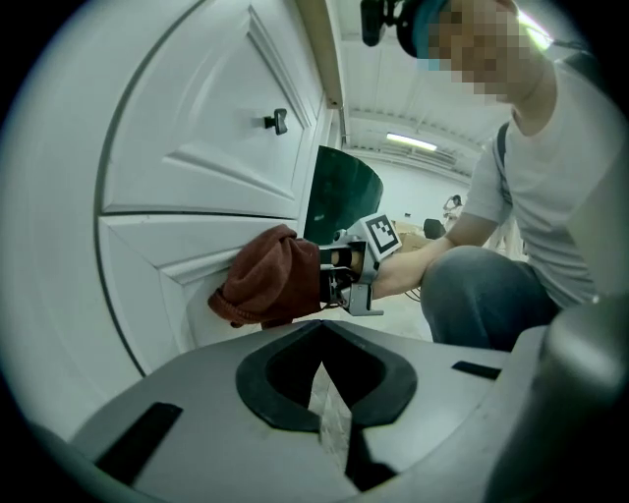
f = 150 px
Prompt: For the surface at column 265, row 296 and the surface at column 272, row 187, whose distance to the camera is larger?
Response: the surface at column 272, row 187

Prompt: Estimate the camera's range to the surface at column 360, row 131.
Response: 2.910 m

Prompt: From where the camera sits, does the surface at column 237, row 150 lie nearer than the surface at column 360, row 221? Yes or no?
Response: yes

